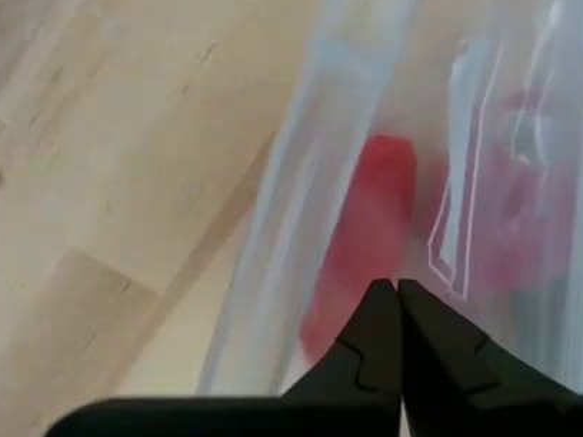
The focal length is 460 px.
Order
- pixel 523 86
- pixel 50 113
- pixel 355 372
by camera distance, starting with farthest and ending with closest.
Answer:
pixel 523 86 > pixel 50 113 > pixel 355 372

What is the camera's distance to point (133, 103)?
0.645 ft

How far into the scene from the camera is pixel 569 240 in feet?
0.80

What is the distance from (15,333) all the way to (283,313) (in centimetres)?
11.0

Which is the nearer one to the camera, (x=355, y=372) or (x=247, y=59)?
(x=355, y=372)

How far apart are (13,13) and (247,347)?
0.540ft

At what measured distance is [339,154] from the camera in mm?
215

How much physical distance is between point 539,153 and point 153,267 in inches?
7.97

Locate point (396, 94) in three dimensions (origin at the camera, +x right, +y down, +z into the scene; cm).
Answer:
(5.1, -6.0, 21.9)

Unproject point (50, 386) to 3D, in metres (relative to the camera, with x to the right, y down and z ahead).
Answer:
(-0.101, 0.071, 0.205)

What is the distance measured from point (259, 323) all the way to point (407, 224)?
0.09 metres

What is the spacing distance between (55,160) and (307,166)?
0.337ft

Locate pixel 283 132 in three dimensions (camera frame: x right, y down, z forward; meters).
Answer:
(-0.003, -0.038, 0.207)

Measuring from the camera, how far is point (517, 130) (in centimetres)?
23.1

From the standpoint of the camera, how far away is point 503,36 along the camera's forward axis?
0.22 meters

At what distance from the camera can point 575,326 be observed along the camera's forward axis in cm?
25.1

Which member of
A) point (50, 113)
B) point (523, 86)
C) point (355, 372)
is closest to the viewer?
point (355, 372)

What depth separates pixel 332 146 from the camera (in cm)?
21.4

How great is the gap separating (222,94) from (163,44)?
3.0 centimetres

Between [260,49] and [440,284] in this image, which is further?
[440,284]

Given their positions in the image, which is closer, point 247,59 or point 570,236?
point 247,59

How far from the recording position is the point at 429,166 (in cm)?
22.7

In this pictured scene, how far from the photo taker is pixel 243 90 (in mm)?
202
